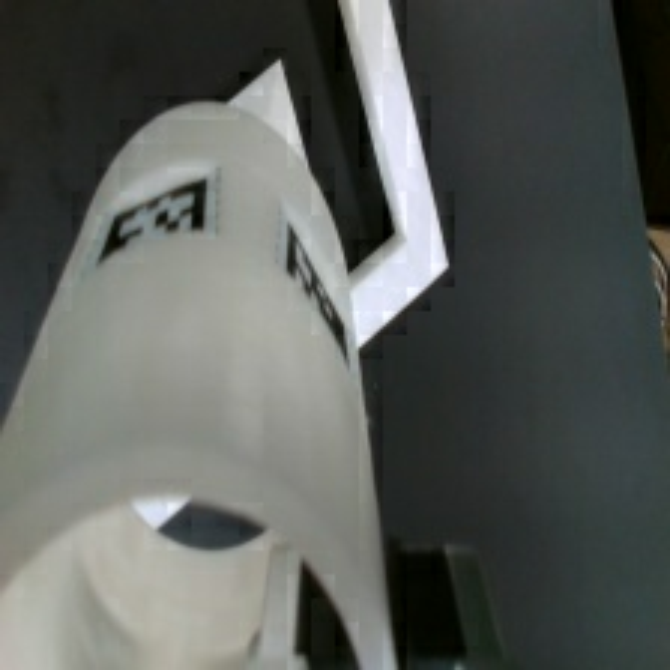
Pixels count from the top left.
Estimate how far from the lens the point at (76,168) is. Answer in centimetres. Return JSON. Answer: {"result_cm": 28.1}
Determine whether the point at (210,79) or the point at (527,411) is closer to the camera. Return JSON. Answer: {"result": "point at (210,79)"}
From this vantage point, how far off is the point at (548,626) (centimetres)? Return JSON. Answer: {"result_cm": 35.7}
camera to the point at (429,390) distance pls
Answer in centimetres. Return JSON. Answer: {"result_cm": 32.5}
